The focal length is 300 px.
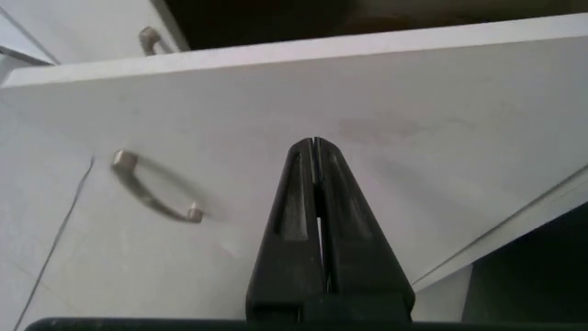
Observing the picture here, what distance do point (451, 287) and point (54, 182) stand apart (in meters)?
1.51

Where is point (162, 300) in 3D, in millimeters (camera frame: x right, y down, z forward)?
(-408, 434, 945)

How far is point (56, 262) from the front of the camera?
1.09 meters

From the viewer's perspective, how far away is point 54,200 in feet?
3.92

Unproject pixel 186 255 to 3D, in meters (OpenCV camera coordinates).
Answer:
(-0.344, 0.301, 0.981)

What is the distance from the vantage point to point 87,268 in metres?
1.05

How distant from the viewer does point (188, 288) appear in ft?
3.08

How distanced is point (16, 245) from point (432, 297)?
1475 mm

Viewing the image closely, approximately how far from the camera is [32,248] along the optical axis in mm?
1127

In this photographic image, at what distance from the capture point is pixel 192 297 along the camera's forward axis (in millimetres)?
926

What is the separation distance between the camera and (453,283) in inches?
32.95

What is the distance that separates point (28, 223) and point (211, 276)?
0.83 metres

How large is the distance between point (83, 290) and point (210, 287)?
47.8 cm

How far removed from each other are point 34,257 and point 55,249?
86mm

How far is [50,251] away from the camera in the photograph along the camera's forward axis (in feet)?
3.64

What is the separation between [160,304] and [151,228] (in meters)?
0.26

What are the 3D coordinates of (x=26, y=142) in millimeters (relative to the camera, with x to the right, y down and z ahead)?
(-1222, -96, 1380)

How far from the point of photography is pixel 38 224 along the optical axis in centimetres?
116.5
